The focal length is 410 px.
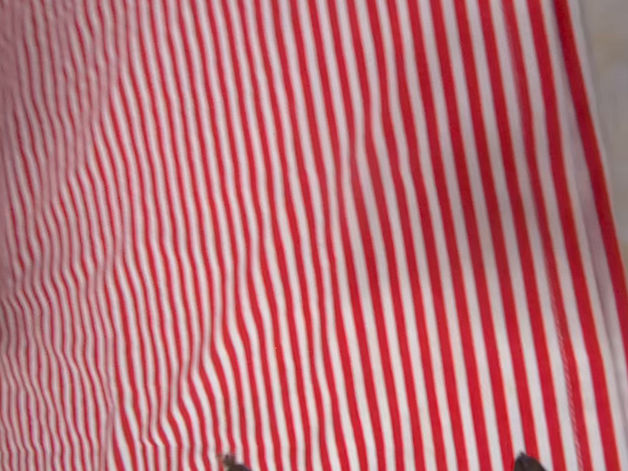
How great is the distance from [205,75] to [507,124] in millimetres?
154

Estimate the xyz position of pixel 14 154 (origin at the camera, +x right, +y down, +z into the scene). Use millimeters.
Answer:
(-191, -49, 310)

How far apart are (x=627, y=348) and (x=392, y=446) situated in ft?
0.344

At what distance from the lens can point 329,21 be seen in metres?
0.192

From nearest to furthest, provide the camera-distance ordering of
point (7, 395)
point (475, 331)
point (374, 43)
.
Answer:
point (475, 331), point (374, 43), point (7, 395)

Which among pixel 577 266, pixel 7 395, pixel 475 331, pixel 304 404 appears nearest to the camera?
pixel 577 266

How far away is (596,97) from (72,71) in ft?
0.943

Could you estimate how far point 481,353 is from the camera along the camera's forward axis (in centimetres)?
16.0

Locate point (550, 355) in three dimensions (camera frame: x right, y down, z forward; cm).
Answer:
(9.2, 4.4, 14.7)

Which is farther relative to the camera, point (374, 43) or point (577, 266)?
point (374, 43)

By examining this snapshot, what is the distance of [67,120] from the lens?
0.285 metres

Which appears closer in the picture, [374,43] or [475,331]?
[475,331]

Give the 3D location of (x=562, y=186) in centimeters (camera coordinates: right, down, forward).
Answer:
(9.4, -1.7, 14.3)

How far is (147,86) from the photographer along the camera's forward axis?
0.815 ft

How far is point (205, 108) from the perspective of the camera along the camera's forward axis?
230 mm

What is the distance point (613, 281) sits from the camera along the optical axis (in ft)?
0.444

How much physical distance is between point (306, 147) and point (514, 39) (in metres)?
0.099

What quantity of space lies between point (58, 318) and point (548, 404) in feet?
0.959

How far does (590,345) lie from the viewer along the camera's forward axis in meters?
0.138

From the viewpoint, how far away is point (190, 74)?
23.4cm

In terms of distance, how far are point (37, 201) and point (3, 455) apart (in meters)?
0.173

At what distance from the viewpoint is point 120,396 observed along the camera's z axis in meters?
0.263

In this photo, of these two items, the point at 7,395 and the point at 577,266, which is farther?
the point at 7,395
